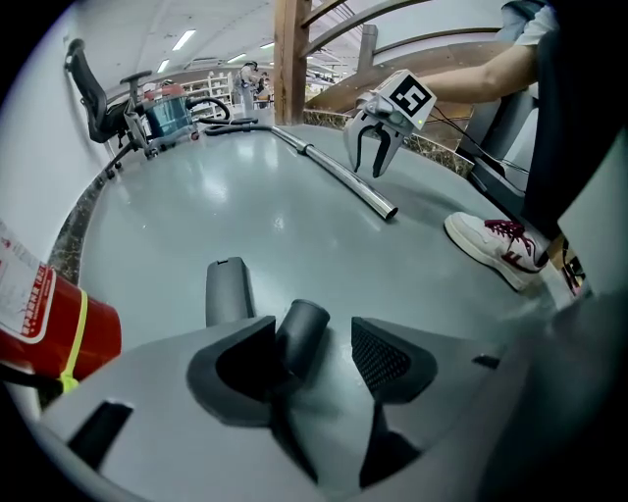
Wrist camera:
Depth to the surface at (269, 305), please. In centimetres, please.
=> 16.1
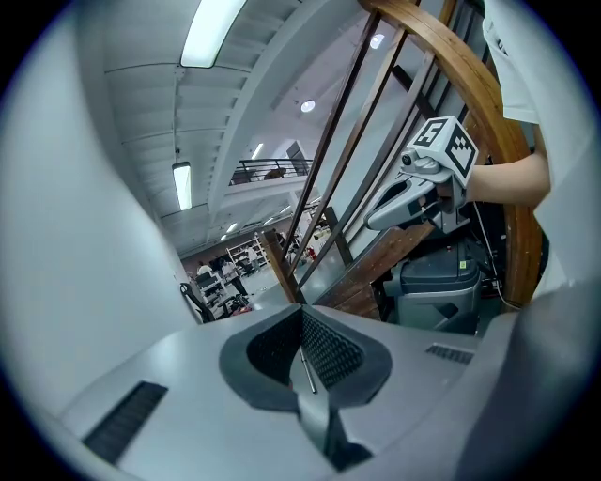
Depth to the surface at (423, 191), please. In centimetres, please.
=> 13.8
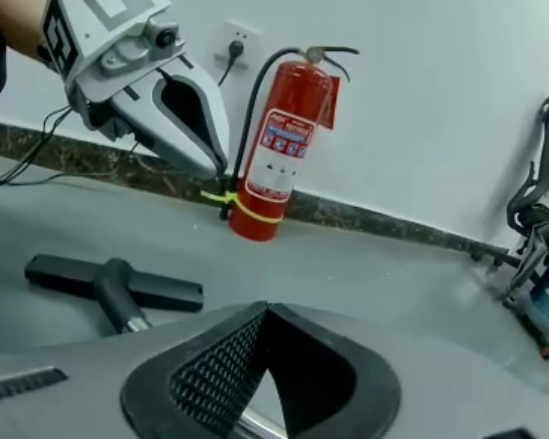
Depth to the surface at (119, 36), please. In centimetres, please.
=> 11.6
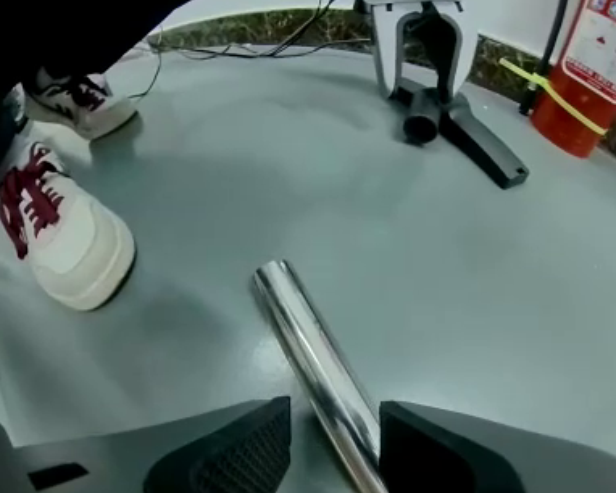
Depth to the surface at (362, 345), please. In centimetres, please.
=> 15.4
